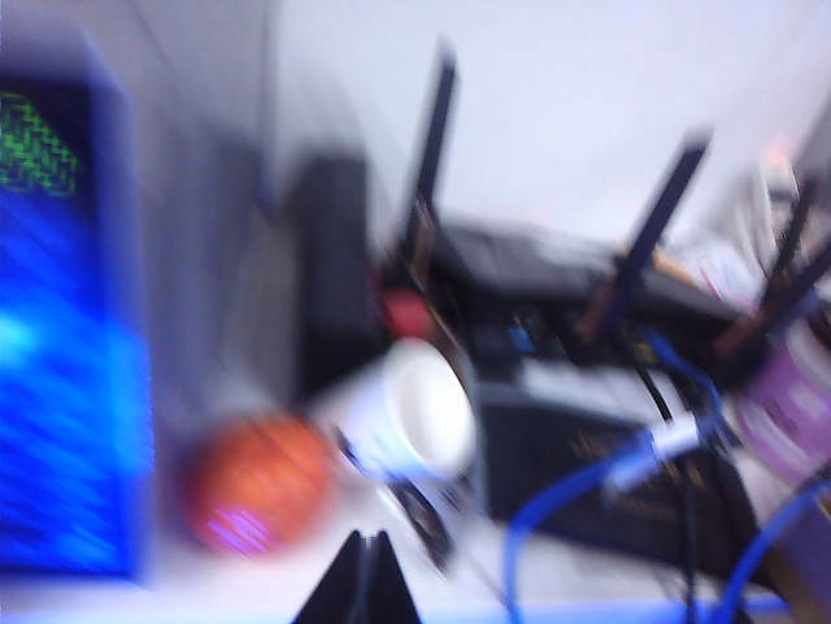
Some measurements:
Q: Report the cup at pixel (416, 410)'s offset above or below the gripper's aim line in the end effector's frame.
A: Move the gripper 0.145 m down.
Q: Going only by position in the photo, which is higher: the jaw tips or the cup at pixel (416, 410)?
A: In the photo, the cup at pixel (416, 410) appears higher than the jaw tips.
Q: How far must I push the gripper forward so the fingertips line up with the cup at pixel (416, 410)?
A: 0.197 m along the approach axis.
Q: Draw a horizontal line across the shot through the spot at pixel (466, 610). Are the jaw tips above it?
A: Yes.
